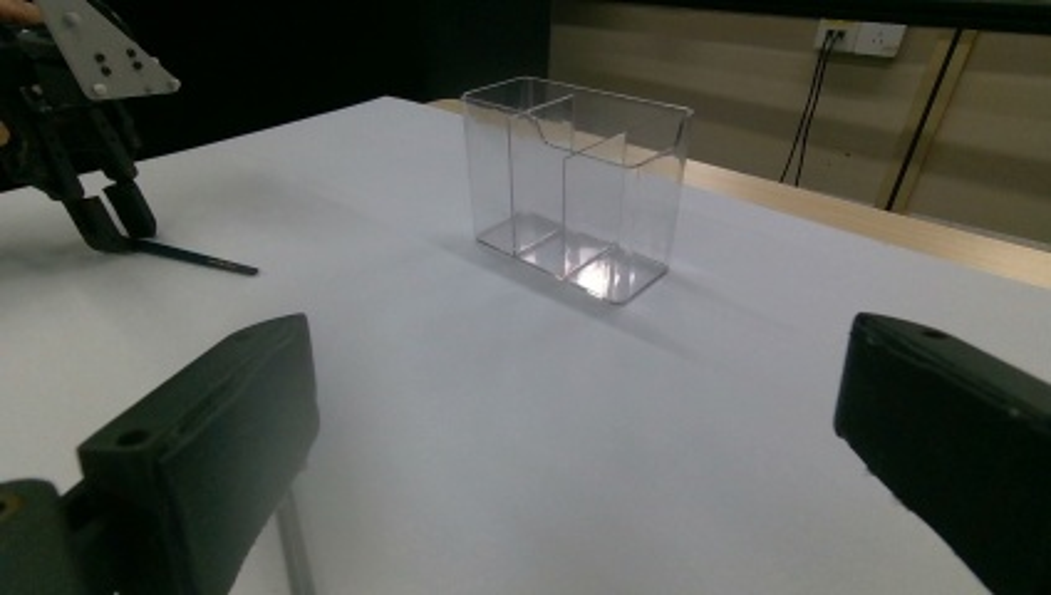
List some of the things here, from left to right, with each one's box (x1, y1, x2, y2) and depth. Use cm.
clear plastic organizer: [461, 77, 692, 305], 28.9 cm
white power outlet: [813, 20, 860, 52], 118.8 cm
white power outlet: [853, 22, 905, 57], 117.2 cm

